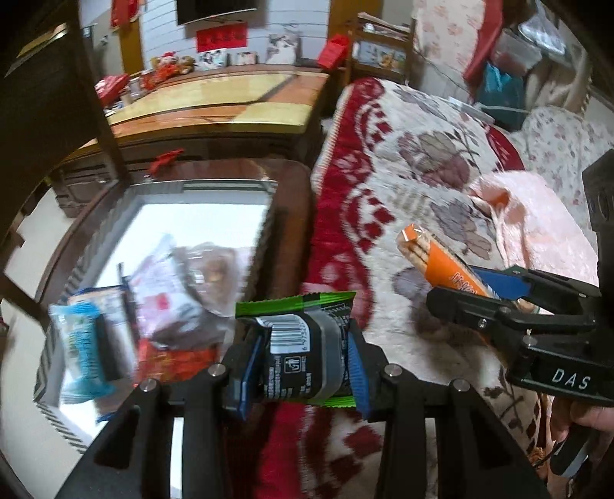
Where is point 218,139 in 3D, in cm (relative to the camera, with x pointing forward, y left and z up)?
(47.5, 20.3, 29.8)

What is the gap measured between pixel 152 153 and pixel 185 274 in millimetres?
596

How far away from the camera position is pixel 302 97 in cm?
56.5

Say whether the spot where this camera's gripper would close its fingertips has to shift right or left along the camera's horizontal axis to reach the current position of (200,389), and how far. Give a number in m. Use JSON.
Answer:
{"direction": "left", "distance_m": 0.034}

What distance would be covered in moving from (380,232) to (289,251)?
0.119 meters

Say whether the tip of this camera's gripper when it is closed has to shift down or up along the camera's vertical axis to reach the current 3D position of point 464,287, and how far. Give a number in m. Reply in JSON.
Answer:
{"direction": "up", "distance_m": 0.022}

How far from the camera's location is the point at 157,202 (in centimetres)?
28.6

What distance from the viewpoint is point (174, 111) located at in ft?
1.714

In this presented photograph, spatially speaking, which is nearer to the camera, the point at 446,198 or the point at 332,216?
the point at 332,216

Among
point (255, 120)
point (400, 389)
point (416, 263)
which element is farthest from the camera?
point (255, 120)

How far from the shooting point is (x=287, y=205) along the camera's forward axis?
28.9 centimetres

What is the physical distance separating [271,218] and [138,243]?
0.177 metres

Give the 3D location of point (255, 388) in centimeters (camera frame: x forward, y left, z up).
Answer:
(8.2, 1.9, -4.9)

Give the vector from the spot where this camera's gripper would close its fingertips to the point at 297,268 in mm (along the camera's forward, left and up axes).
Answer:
(110, 6, 31)

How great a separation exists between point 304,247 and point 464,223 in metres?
0.281

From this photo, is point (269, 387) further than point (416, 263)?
No

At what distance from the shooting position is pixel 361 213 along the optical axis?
302mm

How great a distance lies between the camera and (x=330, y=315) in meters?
0.107

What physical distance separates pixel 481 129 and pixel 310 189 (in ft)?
1.746

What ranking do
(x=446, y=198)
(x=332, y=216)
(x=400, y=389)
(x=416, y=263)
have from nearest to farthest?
(x=400, y=389) < (x=416, y=263) < (x=332, y=216) < (x=446, y=198)

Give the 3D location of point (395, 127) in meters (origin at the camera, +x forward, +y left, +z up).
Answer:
(0.385, -0.183, 0.274)

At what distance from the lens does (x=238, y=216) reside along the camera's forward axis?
0.272 m

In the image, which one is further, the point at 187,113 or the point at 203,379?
the point at 187,113

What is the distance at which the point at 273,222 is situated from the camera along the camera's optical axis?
0.270 metres

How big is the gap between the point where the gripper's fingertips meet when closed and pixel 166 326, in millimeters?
100

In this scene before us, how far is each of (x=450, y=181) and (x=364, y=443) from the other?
476 mm

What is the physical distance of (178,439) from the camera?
0.426 ft
